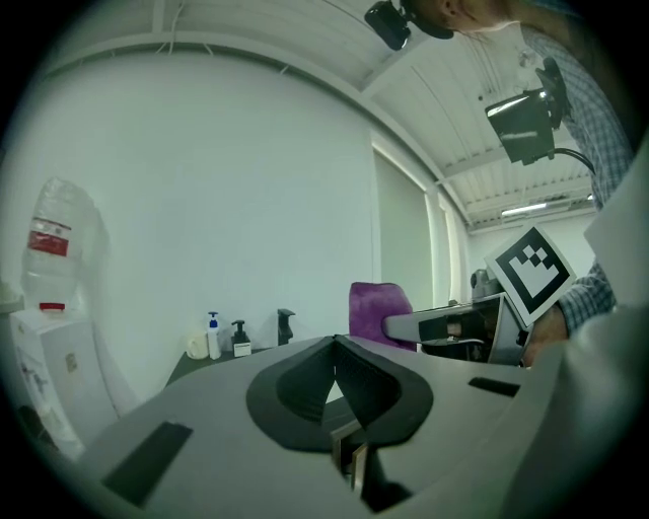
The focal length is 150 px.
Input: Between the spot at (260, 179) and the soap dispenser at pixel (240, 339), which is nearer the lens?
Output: the soap dispenser at pixel (240, 339)
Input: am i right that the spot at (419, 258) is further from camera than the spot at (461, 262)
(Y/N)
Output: N
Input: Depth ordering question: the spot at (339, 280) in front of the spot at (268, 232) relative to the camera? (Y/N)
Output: N
